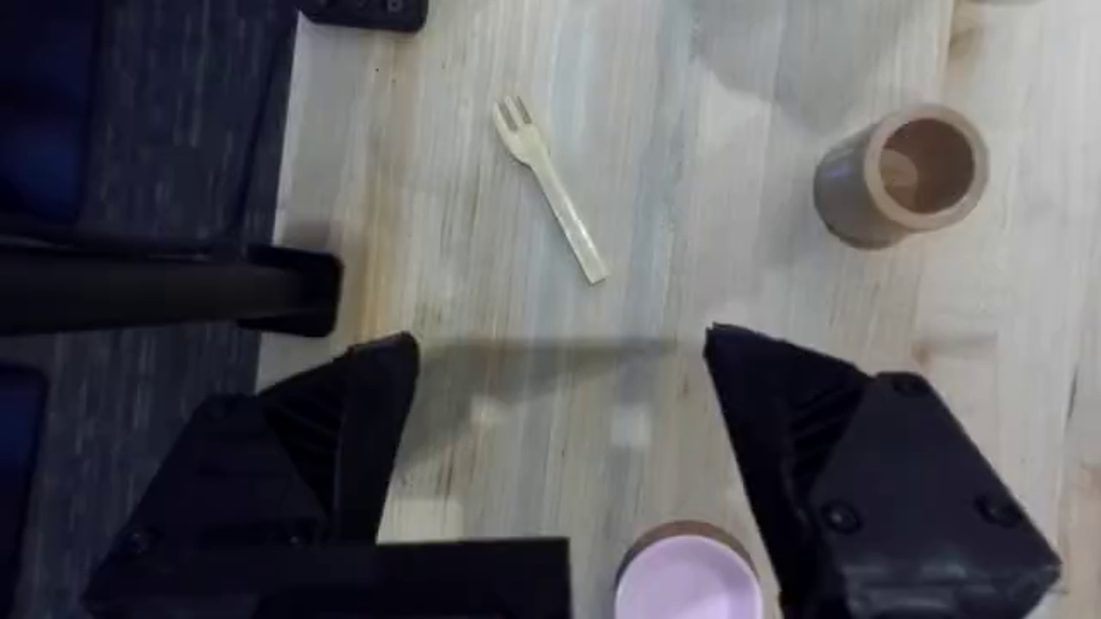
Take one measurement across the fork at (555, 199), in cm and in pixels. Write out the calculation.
Physical size ≈ 11.3 cm
Edge pixels: (502, 101), (599, 281)
Size in pixels = √((599 - 502)² + (281 - 101)²) = 204 px
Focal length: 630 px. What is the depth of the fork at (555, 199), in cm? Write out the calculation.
Distance from the camera = focal length · physical size / size in pixels = 630 · 11.3 / 204 = 34.9 cm
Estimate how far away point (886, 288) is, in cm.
34.5
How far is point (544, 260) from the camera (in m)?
0.347
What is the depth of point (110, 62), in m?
1.180
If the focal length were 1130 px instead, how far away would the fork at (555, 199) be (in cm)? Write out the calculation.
Distance from the camera = focal length · physical size / size in pixels = 1130 · 11.3 / 204 = 62.6 cm
